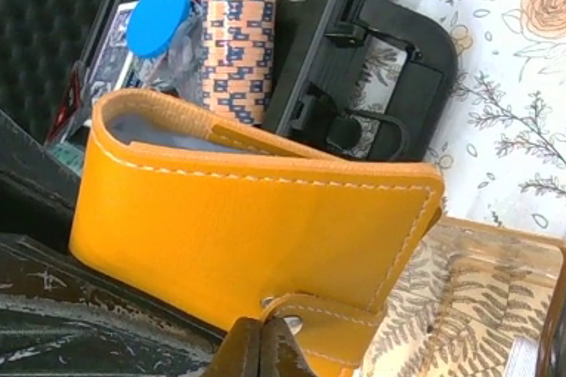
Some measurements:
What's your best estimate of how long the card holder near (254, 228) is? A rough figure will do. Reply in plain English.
My estimate is 69 millimetres.
